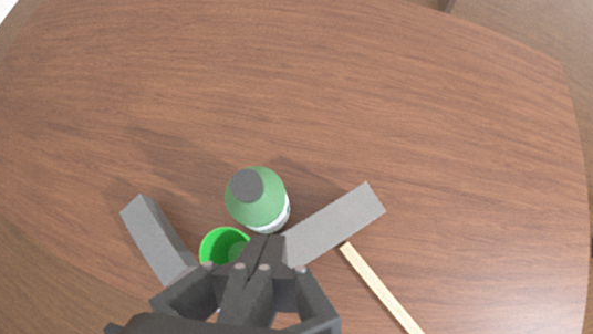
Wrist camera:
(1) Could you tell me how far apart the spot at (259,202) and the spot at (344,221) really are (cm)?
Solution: 10.1 cm
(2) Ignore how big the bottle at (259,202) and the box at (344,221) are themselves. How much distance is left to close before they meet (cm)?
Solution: 1.3 cm
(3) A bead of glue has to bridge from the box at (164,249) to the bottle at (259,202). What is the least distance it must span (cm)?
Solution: 9.1 cm
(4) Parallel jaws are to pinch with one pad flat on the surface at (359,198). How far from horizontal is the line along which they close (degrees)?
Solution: 90°
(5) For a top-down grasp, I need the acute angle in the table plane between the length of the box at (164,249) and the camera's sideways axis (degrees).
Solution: 49°
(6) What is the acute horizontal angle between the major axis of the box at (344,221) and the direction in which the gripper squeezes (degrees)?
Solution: 32°
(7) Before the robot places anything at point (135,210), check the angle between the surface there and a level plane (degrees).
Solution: 0°
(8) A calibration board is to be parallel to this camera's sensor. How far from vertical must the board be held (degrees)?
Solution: 72°
